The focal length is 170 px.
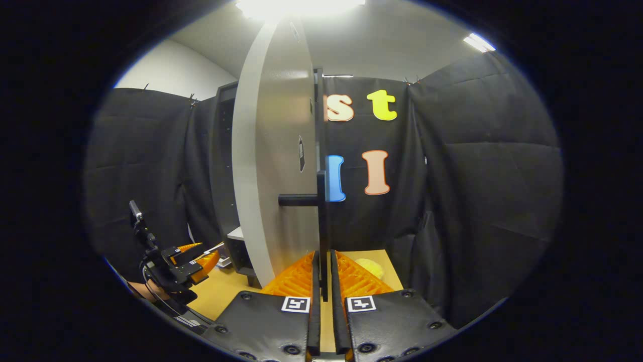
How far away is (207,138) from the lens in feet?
3.469

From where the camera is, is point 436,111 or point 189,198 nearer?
point 436,111

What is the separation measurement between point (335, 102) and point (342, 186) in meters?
0.543

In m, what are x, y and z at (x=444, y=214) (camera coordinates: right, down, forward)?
(0.554, 0.155, 0.573)

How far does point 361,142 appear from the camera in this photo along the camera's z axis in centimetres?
82.9

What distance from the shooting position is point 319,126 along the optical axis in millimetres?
360

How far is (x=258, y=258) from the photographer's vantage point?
10.3 centimetres

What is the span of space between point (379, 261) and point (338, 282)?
709 millimetres

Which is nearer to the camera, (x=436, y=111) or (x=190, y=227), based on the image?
(x=436, y=111)

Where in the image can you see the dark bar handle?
[321, 221]

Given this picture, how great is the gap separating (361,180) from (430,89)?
0.717m

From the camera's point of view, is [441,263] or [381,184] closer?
[441,263]

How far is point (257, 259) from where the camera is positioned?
0.337 feet

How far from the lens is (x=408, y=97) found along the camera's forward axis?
77.5 cm

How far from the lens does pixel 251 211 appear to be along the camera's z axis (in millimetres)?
97

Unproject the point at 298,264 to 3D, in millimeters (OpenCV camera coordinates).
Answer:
(-18, 69, 109)

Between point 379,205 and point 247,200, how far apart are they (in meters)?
0.834

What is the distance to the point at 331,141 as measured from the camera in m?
0.835
